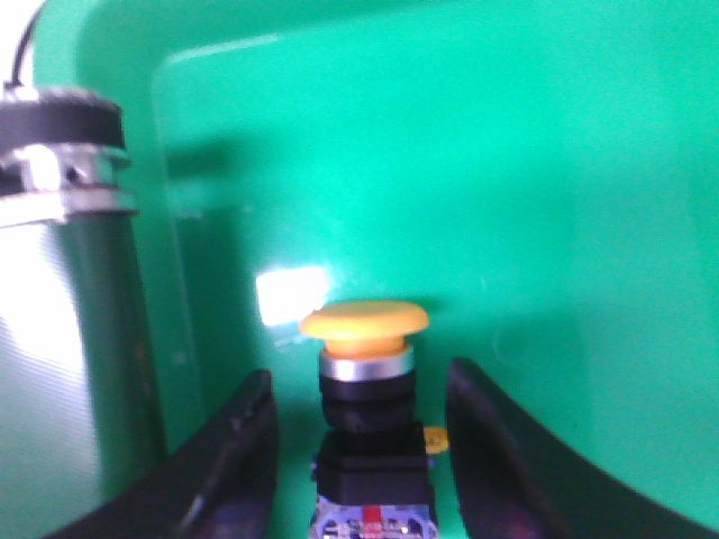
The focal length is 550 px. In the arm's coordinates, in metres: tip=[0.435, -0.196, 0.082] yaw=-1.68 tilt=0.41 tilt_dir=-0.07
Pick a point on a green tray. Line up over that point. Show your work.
Green tray: pixel (500, 165)
Going straight down, the gripper lands at: (371, 379)
Error right in the image: about 0.044 m
Error up in the image: about 0.065 m
Image right, in the arm's axes = (cos(yaw), sin(yaw)) = (cos(-1.68), sin(-1.68)) = (-0.109, -0.994)
Image up, in the arm's axes = (-sin(yaw), cos(yaw)) = (0.994, -0.109)
Move = error right * image right + error up * image up = 0.044 * (-0.109, -0.994) + 0.065 * (0.994, -0.109) = (0.060, -0.051) m
Target = tip + move = (0.435, -0.196) + (0.060, -0.051) = (0.495, -0.247) m
Distance to move = sqrt(0.060^2 + (-0.051)^2) = 0.079 m
Lined up before the move (within 0.02 m)? 0.079 >= 0.02, so no
